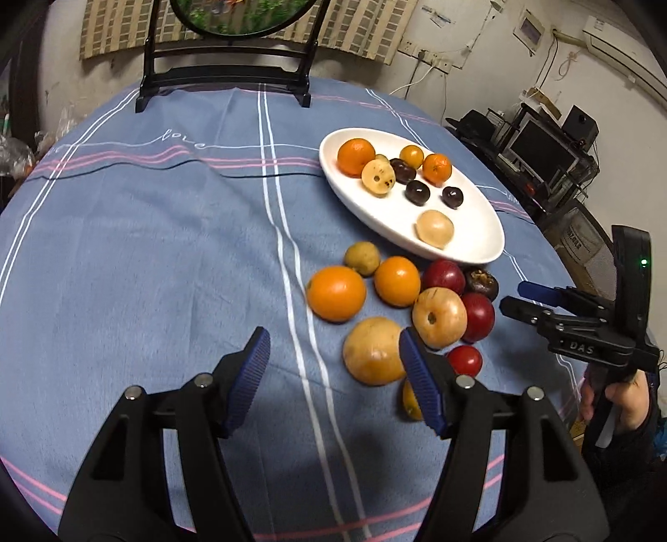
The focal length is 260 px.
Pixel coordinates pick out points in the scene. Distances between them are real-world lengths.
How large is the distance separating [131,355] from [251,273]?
104 mm

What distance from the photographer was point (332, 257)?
213 mm

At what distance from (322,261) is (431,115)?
1431mm

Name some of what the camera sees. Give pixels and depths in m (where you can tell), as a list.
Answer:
- white plate (471,246): 0.278 m
- monitor (542,150)
- black stand (225,79): 0.389 m

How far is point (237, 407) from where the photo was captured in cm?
7.1

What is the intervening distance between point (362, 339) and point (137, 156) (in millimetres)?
307

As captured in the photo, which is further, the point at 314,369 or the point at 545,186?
the point at 545,186

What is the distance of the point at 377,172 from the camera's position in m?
0.257

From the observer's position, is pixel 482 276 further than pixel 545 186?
No

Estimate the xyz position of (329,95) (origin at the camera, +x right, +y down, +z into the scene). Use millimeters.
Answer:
(-9, -398, 507)

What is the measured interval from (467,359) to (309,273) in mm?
133

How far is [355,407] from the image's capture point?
0.140 metres

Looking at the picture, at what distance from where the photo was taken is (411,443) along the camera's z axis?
131 mm

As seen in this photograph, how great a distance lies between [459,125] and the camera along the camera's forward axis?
110.9 cm

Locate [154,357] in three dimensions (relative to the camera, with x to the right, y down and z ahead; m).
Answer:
(-0.108, 0.056, 0.120)

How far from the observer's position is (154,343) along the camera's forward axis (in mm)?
125

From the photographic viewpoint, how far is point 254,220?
20.0 cm

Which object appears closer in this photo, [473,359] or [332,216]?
[473,359]
